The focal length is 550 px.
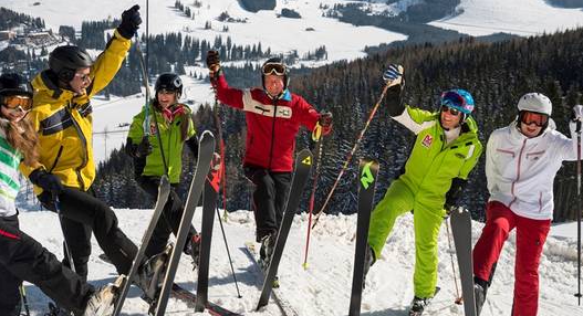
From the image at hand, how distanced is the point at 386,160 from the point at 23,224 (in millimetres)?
39761

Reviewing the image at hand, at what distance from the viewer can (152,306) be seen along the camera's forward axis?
5.47 meters

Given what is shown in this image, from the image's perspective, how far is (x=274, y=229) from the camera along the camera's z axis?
6.80 metres

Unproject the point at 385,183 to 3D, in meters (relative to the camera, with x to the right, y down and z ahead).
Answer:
(7.66, 2.12, 45.93)

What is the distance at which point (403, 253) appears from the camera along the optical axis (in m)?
8.87

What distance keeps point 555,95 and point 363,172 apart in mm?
33393

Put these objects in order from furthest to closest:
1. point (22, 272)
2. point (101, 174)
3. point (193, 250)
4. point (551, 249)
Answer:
point (101, 174) → point (551, 249) → point (193, 250) → point (22, 272)

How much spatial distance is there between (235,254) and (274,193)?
67.0 inches

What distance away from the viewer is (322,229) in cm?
958

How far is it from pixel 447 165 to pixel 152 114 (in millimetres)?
3521

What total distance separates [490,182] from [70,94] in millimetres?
4463

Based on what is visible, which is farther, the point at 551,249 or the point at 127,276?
the point at 551,249

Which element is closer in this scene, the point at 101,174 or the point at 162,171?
the point at 162,171

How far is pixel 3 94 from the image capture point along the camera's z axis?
4336 millimetres

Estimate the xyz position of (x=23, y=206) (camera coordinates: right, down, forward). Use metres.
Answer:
(-34.43, 6.20, 69.74)

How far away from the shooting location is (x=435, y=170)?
594cm

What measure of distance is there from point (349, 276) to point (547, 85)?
3587 cm

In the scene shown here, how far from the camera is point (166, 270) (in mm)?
5086

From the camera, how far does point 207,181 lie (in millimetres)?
5791

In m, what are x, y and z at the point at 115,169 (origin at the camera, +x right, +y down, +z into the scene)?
(-22.34, 1.48, 69.35)

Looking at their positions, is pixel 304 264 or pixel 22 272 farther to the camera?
pixel 304 264

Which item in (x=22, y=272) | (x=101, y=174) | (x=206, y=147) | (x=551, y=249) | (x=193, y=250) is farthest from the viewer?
(x=101, y=174)

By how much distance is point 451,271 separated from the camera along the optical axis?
8.21 metres
